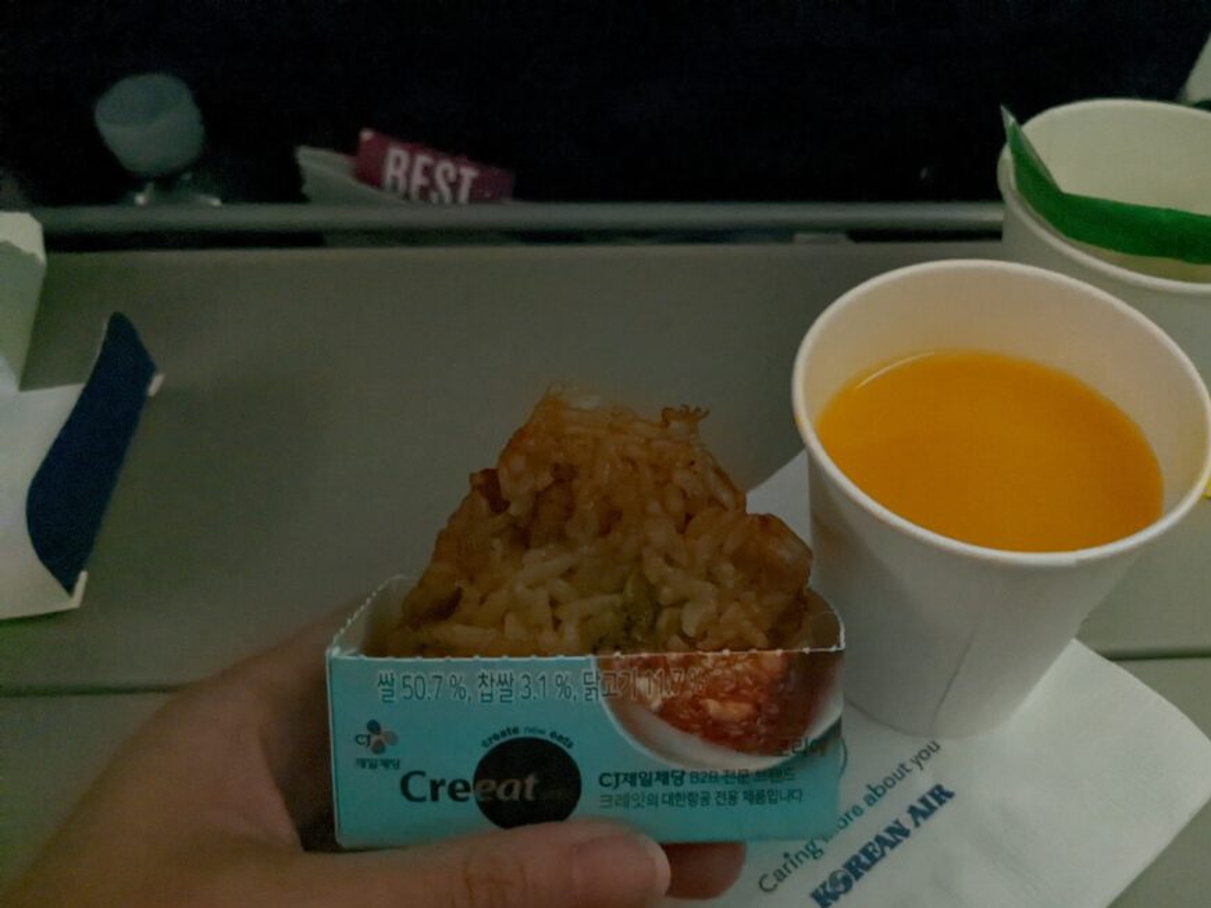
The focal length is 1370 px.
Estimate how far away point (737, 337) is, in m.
0.36
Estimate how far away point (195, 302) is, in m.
0.36
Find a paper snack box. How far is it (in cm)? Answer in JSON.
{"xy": [583, 736], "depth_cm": 21.7}
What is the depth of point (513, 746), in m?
0.22
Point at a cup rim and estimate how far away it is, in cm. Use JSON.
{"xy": [971, 547], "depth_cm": 22.2}
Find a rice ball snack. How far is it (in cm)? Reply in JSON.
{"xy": [627, 574], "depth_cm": 23.1}
